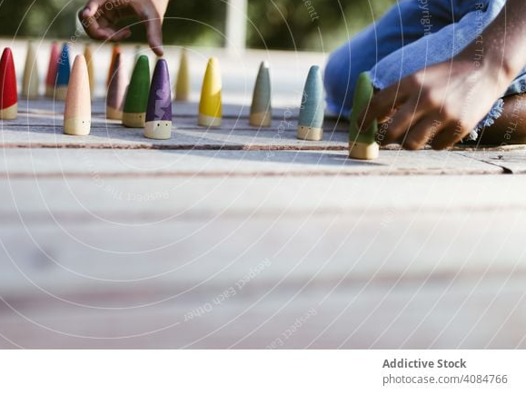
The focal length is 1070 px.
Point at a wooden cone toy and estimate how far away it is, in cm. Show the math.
Position in the image: (369, 133)
Endpoints: (362, 73), (363, 158)
Apparent span = √((363 - 362)² + (158 - 73)²) = 85 px
Physical span ≈ 7.0 cm
Depth = focal length · physical span / apparent span = 1070 · 7.0 / 85 = 88.1 cm
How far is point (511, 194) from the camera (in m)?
0.838
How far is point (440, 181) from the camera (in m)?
0.817
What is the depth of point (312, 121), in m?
0.980
